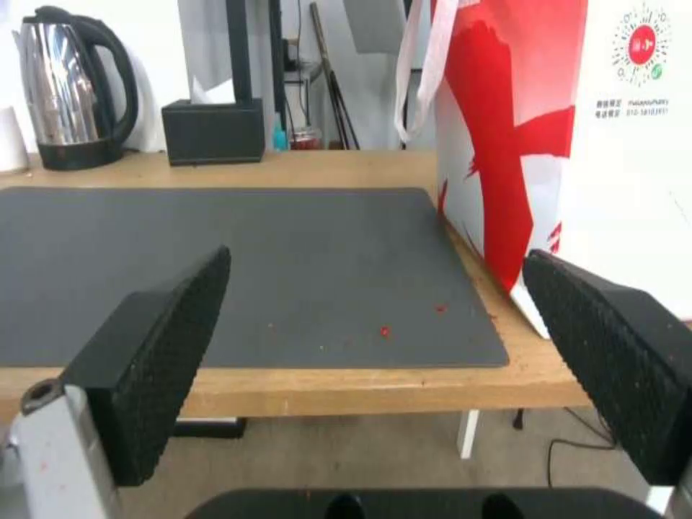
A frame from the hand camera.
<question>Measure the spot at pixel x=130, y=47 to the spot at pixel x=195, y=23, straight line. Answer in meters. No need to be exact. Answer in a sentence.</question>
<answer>They're about 0.16 m apart.</answer>
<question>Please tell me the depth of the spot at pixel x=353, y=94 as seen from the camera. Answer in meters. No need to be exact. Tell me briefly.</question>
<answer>About 3.09 m from the camera.</answer>
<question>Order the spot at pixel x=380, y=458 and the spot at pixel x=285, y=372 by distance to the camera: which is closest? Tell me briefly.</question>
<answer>Should be the spot at pixel x=285, y=372.</answer>
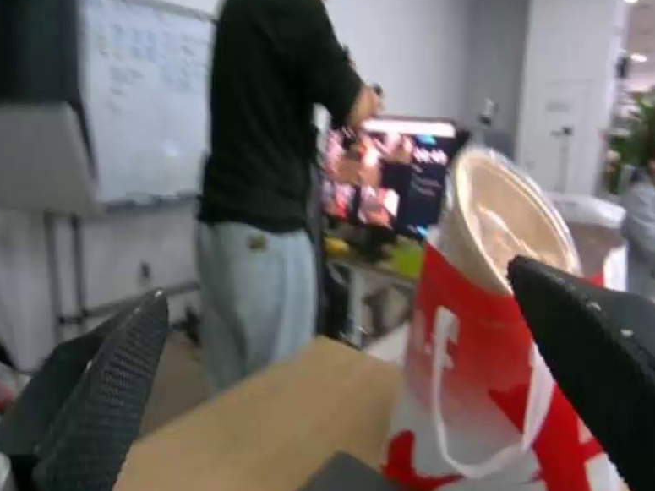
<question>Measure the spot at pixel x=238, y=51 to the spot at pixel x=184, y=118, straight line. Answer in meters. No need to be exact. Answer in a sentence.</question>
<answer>They're about 1.72 m apart.</answer>
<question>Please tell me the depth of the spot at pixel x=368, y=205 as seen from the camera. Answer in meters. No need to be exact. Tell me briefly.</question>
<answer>About 1.79 m from the camera.</answer>
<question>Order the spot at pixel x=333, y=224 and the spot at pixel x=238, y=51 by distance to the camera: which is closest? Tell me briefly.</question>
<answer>Should be the spot at pixel x=238, y=51.</answer>
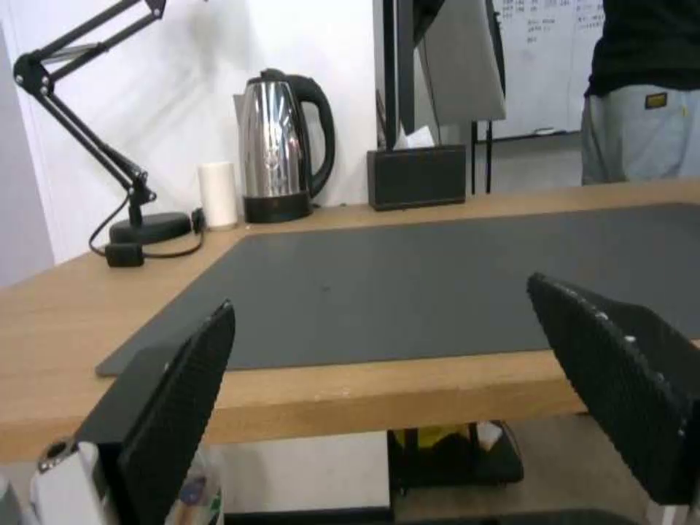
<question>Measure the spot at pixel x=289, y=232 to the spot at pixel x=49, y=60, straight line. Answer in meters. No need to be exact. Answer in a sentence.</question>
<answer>They're about 0.45 m apart.</answer>
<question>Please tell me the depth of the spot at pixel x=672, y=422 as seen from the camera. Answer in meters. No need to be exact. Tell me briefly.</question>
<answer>About 0.07 m from the camera.</answer>
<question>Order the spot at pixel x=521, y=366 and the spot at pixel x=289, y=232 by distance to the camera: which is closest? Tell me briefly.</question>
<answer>Should be the spot at pixel x=521, y=366.</answer>
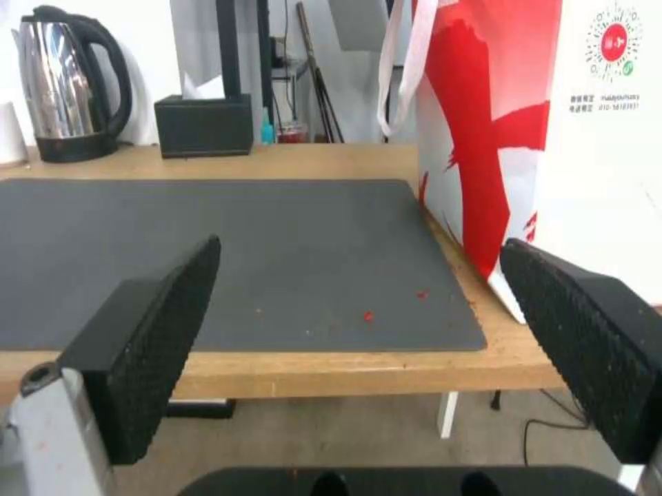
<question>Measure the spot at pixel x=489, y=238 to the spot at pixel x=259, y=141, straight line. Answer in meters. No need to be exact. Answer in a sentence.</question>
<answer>They're about 1.02 m apart.</answer>
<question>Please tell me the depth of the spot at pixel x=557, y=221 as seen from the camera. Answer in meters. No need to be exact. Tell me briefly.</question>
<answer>About 0.29 m from the camera.</answer>
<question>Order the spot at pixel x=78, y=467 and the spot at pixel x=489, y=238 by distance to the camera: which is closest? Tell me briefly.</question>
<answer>Should be the spot at pixel x=78, y=467.</answer>
